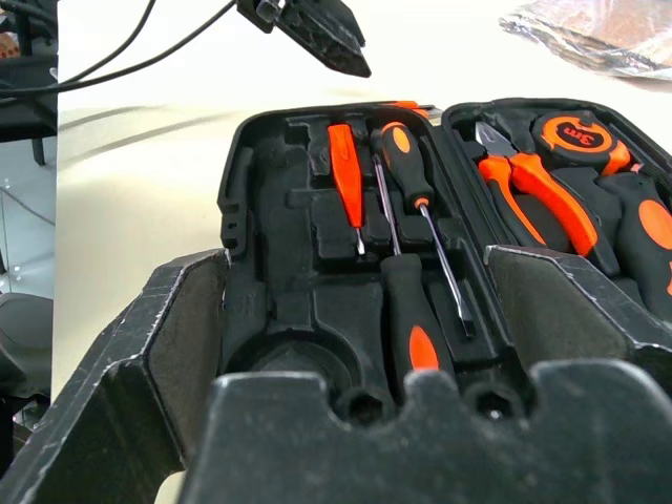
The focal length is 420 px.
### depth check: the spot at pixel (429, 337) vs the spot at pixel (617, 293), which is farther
spot at pixel (429, 337)

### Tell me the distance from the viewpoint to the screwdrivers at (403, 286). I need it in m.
0.204

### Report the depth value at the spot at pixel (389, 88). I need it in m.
0.375

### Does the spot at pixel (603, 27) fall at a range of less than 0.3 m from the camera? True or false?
false

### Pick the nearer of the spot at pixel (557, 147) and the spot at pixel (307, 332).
spot at pixel (307, 332)

